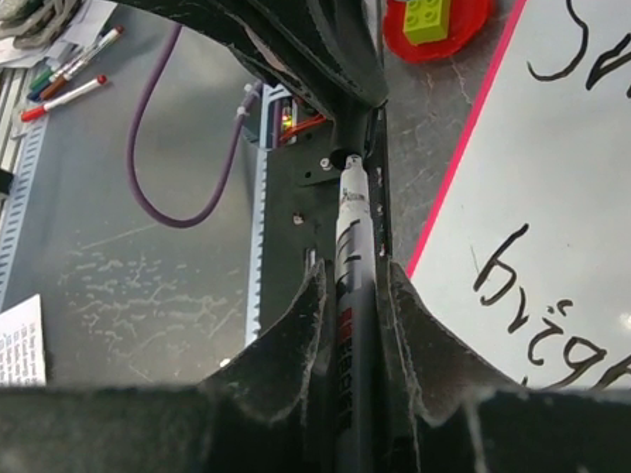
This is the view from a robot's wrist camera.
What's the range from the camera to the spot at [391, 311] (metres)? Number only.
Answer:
0.105
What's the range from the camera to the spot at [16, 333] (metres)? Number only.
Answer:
0.669
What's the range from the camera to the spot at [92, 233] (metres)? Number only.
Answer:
0.672
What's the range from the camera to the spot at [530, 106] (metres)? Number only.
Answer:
0.295
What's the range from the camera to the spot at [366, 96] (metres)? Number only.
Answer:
0.198
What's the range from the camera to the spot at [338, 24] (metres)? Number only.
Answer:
0.181
